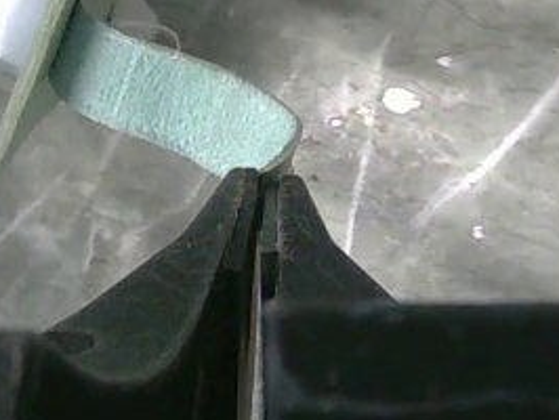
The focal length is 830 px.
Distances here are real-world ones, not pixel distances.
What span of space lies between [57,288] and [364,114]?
0.412ft

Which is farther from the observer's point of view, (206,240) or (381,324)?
(206,240)

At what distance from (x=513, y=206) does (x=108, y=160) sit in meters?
0.119

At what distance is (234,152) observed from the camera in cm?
15.9

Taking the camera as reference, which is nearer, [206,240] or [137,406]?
[137,406]

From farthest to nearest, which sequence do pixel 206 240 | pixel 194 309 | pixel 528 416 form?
pixel 206 240, pixel 194 309, pixel 528 416

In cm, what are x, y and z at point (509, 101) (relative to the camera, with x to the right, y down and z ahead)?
(5.4, -2.5, 19.0)

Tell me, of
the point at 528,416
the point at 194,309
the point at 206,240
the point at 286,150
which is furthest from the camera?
the point at 286,150

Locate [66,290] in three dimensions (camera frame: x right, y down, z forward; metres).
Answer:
(-0.069, 0.025, 0.275)

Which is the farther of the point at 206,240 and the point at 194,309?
the point at 206,240

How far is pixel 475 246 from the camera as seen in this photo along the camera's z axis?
0.206m

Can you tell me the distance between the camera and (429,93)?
7.79 inches

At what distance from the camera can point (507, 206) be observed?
7.85 inches

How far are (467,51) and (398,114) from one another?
24mm

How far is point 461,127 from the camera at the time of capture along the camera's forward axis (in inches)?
7.78

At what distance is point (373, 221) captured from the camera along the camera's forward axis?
21.7 cm

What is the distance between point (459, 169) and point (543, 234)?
2.5 cm

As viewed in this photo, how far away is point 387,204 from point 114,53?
8.9cm

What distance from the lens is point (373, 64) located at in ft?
0.661

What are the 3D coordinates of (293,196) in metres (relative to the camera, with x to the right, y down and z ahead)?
(0.002, -0.002, 0.132)

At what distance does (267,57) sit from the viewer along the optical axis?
213 millimetres

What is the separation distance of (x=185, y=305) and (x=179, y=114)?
7.7 cm

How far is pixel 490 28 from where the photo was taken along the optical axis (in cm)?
18.6
